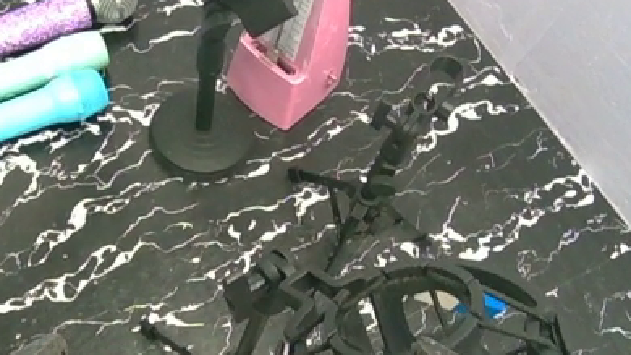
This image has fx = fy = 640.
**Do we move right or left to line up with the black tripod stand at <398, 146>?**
Right.

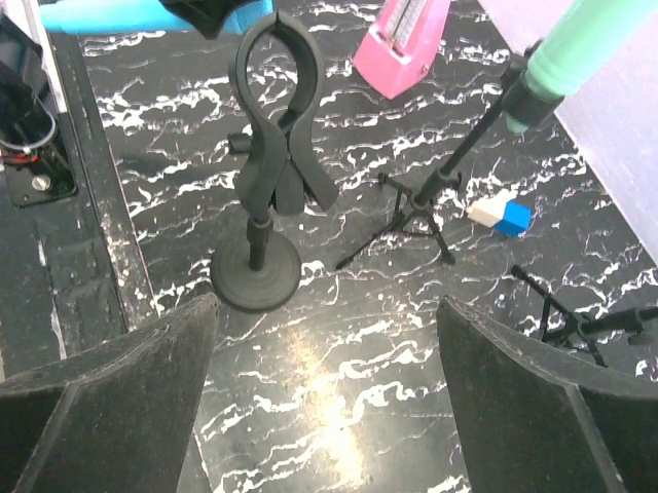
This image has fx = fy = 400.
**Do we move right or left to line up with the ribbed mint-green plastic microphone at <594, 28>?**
Right.

